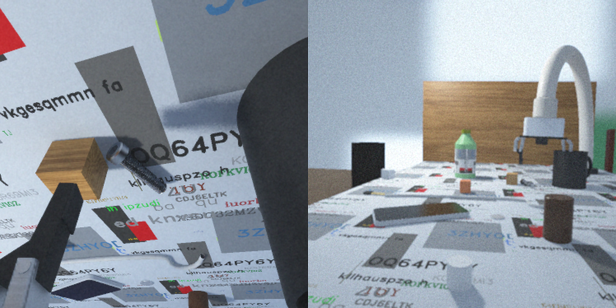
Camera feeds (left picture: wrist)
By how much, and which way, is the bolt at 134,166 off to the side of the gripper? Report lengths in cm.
Left: 3.1 centimetres
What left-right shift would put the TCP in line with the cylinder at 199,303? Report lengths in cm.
Right: 5.0 centimetres
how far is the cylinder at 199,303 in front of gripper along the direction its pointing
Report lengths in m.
0.043 metres
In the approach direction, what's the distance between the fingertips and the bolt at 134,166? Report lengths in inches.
1.7 inches
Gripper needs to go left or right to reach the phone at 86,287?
Left
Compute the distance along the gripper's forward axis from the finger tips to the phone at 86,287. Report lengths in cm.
5.9 centimetres
